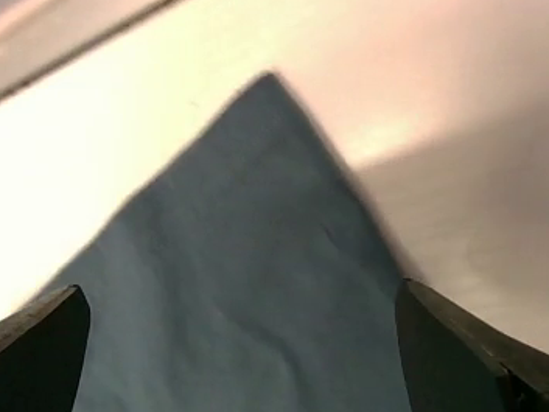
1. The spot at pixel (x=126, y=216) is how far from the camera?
24.0 centimeters
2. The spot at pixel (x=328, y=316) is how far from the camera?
19.8 centimeters
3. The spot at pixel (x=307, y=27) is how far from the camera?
19.2 centimeters
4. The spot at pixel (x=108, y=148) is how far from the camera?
24.1 centimeters
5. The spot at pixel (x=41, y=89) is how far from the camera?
25.6 centimeters
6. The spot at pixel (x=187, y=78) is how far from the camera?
21.7 centimeters
